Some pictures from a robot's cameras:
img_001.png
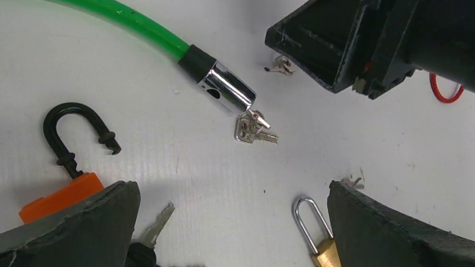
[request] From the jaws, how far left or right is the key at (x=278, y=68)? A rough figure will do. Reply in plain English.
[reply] Something like 4 cm right.
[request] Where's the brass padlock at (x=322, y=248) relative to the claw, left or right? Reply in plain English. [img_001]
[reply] Looks like right.
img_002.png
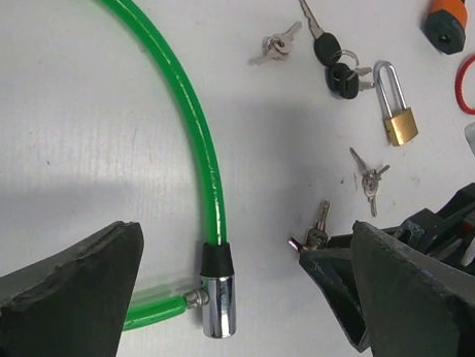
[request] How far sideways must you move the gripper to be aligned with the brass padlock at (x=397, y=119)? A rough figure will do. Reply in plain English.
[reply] 13 cm right, roughly.
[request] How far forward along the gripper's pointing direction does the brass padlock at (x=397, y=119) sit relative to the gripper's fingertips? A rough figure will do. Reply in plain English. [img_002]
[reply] It's 19 cm.
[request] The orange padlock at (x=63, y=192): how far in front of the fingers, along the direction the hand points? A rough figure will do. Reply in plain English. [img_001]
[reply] 1 cm forward.
